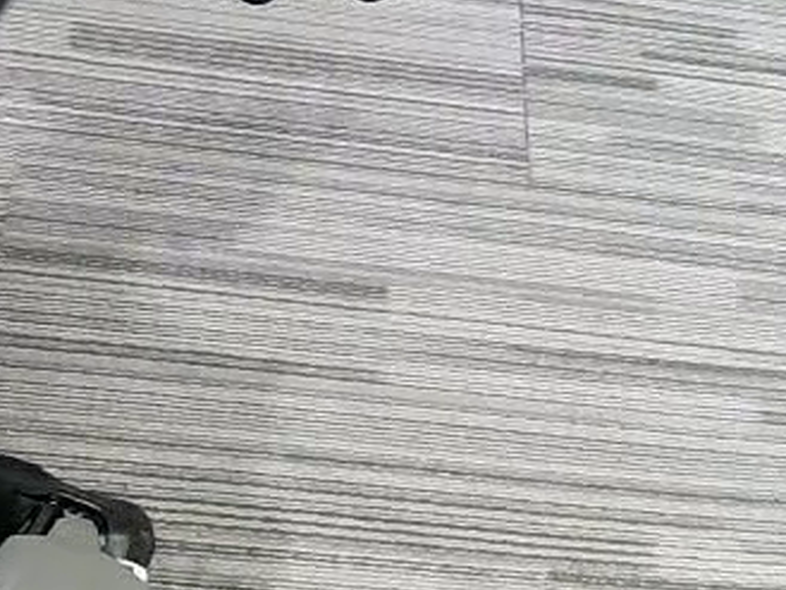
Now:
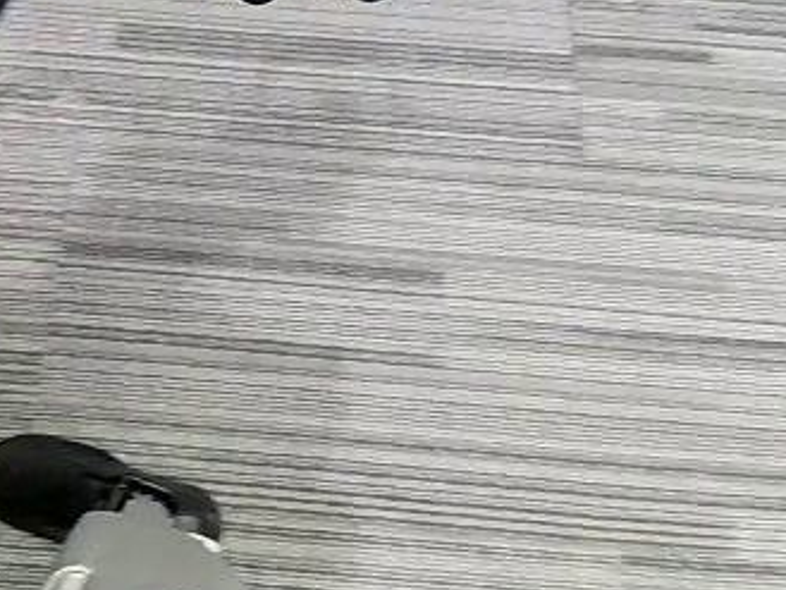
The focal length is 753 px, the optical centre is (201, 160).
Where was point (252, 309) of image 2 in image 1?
[195, 320]
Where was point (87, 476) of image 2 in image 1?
[16, 493]
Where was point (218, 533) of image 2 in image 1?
[150, 552]
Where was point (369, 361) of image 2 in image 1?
[310, 376]
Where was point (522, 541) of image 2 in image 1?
[452, 557]
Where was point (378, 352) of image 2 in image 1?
[320, 366]
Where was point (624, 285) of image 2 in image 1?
[561, 306]
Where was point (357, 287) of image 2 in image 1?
[302, 301]
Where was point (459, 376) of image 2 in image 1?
[399, 392]
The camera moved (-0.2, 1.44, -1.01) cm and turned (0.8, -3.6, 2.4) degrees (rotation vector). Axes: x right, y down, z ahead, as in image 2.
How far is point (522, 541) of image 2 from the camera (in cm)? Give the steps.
In image 1: (452, 557)
Lens distortion: small
Corrected for the turn = (452, 557) rotated by (-0.8, 3.6, -2.4) degrees = (525, 568)
Parallax in y = 568 - 541 = 27 px
Pixels from centre = 568 - 160 = 408 px
Depth = (focal length * move down - pixels from centre * move ahead) / parallax = (753 * 1.44 - 408 * (-1.01)) / 27 = (1084.32 - (-412.08)) / 27 = 1496.4 / 27 = 55.4 cm
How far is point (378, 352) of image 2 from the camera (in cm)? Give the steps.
In image 1: (320, 366)
Lens distortion: small
Corrected for the turn = (320, 366) rotated by (-0.8, 3.6, -2.4) degrees = (379, 374)
Parallax in y = 374 - 352 = 22 px
Pixels from centre = 374 - 160 = 214 px
Depth = (focal length * move down - pixels from centre * move ahead) / parallax = (753 * 1.44 - 214 * (-1.01)) / 22 = (1084.32 - (-216.14)) / 22 = 1300.46 / 22 = 59.1 cm
